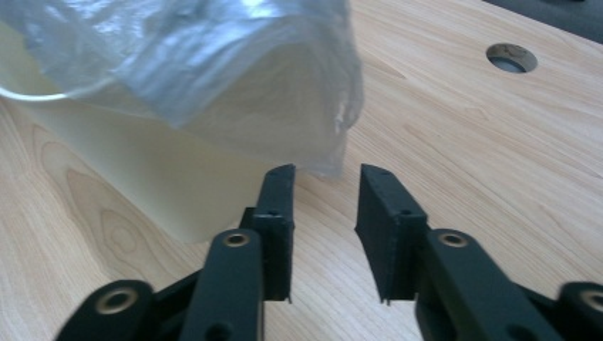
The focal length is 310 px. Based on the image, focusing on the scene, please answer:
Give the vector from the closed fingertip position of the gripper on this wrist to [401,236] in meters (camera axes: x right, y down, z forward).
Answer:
(0.015, 0.009, -0.038)

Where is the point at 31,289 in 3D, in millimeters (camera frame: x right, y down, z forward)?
(-175, 77, 200)

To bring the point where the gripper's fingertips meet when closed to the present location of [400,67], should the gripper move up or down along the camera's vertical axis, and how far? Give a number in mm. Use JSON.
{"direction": "up", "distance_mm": 112}

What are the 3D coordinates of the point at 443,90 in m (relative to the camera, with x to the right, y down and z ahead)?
(0.137, -0.077, 0.295)

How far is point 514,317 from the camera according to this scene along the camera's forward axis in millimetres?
48

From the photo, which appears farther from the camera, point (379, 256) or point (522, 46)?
point (522, 46)

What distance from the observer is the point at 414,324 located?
185 millimetres

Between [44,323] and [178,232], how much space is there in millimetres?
94

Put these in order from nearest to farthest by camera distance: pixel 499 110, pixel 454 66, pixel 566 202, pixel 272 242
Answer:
pixel 272 242 → pixel 566 202 → pixel 499 110 → pixel 454 66

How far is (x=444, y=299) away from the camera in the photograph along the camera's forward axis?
0.058m

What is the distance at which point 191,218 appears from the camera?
0.192 m

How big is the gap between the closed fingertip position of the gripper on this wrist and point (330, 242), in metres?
0.112

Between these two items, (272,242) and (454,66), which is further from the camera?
(454,66)

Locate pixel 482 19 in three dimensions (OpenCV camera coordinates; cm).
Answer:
(21.4, -17.8, 36.0)

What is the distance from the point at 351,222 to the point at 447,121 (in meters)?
0.134

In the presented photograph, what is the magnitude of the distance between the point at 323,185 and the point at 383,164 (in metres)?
0.053

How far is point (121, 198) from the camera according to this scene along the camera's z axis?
23.6 centimetres

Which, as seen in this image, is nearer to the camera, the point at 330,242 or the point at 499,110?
the point at 330,242

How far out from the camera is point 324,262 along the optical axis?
0.681ft

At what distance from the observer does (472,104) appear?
0.285 metres

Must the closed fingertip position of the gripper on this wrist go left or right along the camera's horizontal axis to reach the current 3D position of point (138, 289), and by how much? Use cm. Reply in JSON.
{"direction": "left", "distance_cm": 3.9}

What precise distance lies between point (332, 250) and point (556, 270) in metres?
0.147

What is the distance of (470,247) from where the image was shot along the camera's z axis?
0.215 ft

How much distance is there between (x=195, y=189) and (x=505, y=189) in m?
0.225

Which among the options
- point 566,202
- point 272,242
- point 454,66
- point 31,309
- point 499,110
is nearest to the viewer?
point 272,242

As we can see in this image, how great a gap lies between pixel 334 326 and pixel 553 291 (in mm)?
141

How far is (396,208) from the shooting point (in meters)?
0.077
